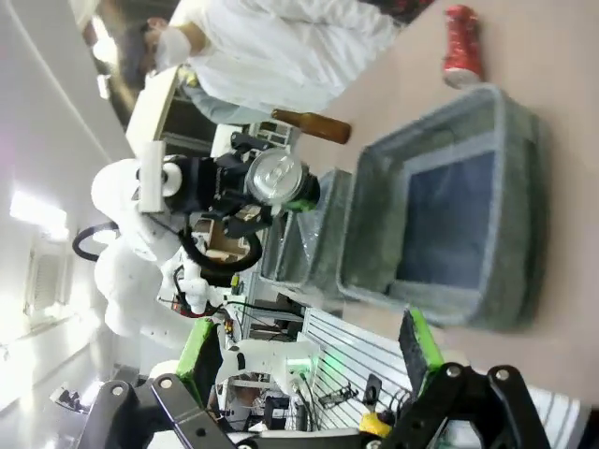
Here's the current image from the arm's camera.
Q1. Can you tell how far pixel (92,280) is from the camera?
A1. 3553 mm

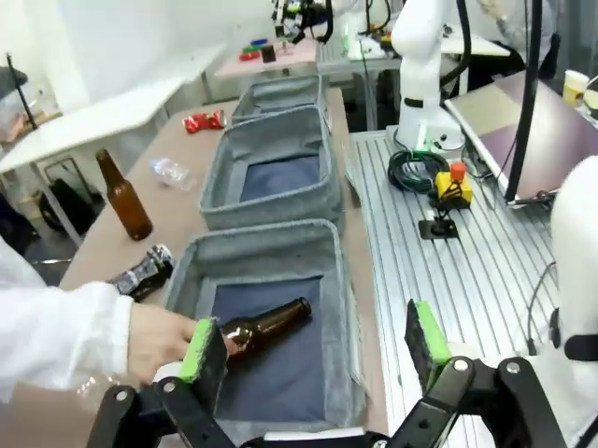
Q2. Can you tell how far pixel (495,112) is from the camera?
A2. 921 mm

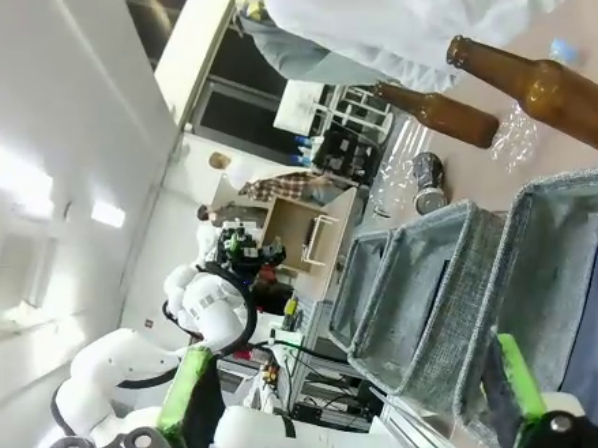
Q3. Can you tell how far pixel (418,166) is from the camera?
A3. 872 mm

